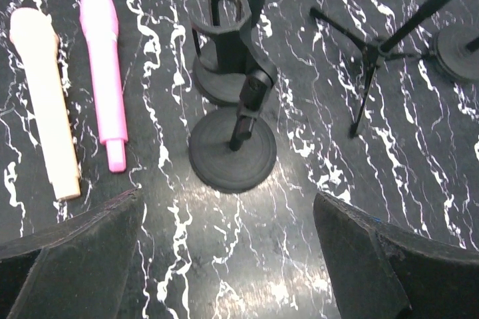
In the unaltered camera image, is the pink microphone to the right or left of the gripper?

left

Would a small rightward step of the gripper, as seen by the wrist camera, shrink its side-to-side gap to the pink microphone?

no

